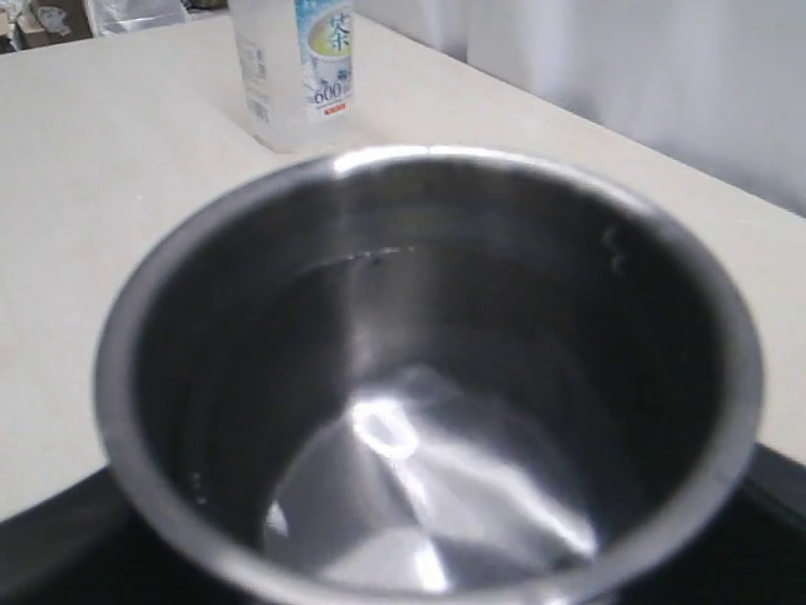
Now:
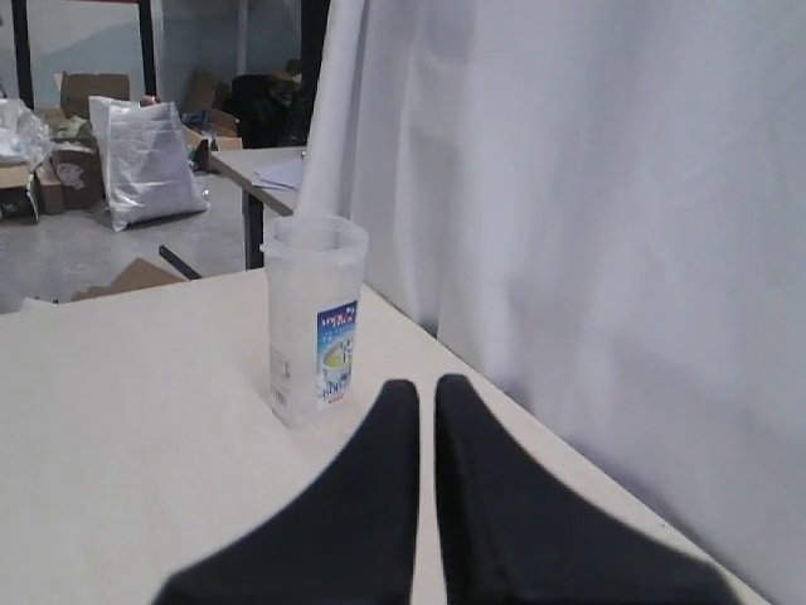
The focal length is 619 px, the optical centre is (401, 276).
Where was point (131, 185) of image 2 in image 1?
[118, 23]
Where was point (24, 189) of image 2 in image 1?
[7, 39]
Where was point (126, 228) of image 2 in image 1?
hidden
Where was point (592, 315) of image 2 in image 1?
out of view
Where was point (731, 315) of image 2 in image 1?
out of view
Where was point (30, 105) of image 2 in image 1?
out of view
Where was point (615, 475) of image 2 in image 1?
[717, 182]
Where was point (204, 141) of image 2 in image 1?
out of view
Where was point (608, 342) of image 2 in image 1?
out of view
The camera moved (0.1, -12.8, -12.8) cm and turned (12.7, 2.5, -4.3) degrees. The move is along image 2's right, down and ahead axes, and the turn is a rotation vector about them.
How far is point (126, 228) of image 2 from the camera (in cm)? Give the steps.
Same point in image 1: hidden, so can't triangulate
Depth ≈ 288.4 cm
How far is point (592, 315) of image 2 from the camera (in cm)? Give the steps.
Same point in image 1: out of view, so can't triangulate
Depth ≈ 52.8 cm
